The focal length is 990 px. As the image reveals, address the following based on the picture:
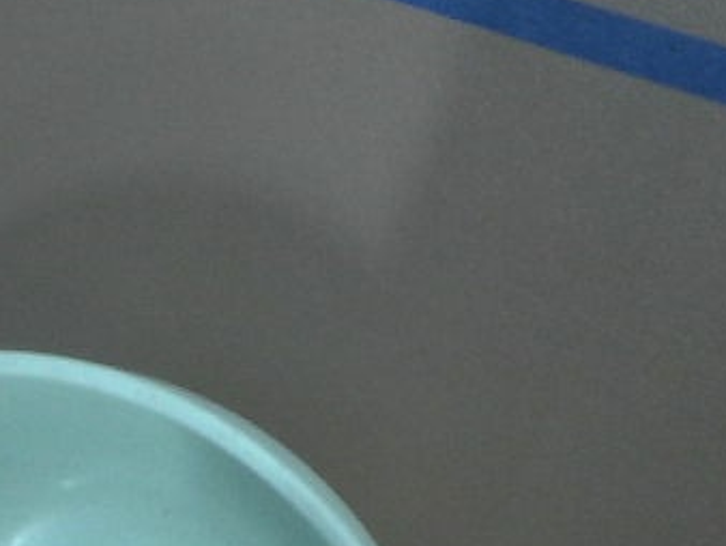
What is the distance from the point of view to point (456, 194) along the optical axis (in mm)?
187

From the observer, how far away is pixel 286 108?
0.192 m

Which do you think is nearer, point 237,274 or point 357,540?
point 357,540

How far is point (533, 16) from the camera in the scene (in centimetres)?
18.4

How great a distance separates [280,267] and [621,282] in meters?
0.065

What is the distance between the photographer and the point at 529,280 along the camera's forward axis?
18.6 cm

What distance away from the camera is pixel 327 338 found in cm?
19.2

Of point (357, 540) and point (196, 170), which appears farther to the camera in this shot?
point (196, 170)

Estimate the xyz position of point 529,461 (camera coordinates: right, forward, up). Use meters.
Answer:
(0.031, 0.186, -0.035)

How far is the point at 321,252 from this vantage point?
0.192 meters

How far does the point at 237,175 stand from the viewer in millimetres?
194

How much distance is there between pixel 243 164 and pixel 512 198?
53 mm

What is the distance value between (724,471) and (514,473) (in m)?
0.038

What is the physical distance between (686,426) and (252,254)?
0.087 metres

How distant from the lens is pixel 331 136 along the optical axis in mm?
191

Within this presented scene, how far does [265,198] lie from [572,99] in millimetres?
62

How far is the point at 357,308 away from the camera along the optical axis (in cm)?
19.1

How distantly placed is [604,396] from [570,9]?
72mm

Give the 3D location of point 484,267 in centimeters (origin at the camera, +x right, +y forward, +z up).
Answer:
(2.3, 18.7, 0.1)

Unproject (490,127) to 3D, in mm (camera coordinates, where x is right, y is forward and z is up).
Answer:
(24, 186, 27)
